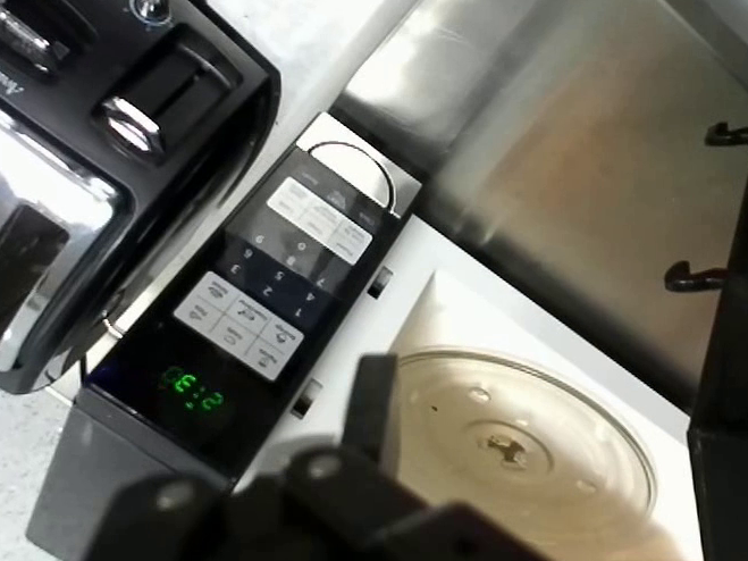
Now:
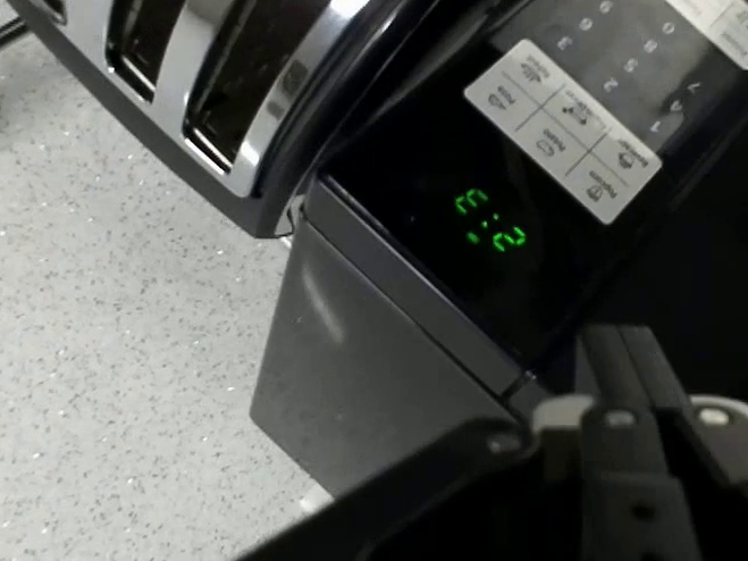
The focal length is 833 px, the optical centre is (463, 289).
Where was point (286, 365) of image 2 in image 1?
[61, 495]
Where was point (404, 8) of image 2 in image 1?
[124, 238]
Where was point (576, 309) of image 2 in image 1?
[258, 436]
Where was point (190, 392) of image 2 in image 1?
out of view
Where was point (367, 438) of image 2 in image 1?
hidden
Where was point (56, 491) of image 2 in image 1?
out of view
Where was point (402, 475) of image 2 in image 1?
on the gripper
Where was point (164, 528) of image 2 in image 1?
out of view
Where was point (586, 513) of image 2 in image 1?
on the gripper
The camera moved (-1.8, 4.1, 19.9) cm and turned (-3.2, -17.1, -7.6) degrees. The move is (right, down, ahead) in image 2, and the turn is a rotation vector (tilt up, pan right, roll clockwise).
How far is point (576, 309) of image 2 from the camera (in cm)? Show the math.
Match in image 1: (258, 436)
Lens distortion: small
With the camera's turn undone = (258, 436) rotated by (3.2, 17.1, 7.6) degrees = (497, 373)
Disparity in x = 497 - 576 = -79 px
Pixels from centre = 497 - 463 = 34 px
Depth = (focal length * move right - pixels from centre * move ahead) / disparity = (833 * (-1.8) - 34 * 19.9) / (-79) = (-1499.4 - 676.6) / (-79) = -2176 / (-79) = 27.5 cm
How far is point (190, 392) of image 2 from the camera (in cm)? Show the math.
Match in image 1: out of view, so can't triangulate
Depth ~ 71.3 cm
